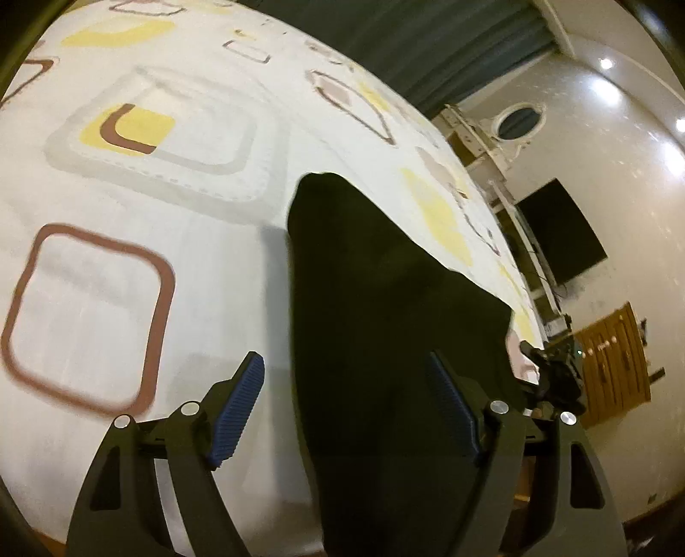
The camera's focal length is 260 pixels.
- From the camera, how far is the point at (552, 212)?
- approx. 157.2 centimeters
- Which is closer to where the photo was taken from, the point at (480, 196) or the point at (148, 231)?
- the point at (148, 231)
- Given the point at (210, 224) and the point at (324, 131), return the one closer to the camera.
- the point at (210, 224)
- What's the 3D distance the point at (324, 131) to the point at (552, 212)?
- approx. 213.4 centimeters
